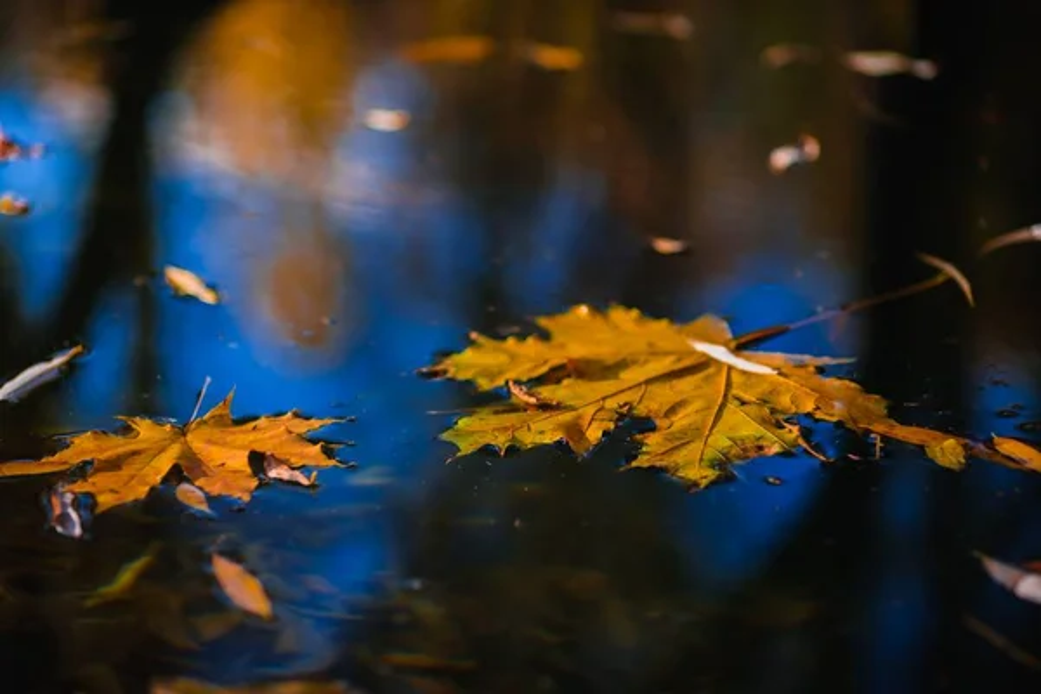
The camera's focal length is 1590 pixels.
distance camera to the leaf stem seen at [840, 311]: 48.9 centimeters
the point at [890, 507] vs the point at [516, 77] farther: the point at [516, 77]
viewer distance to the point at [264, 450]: 41.1 centimeters
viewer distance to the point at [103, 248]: 53.1 centimeters
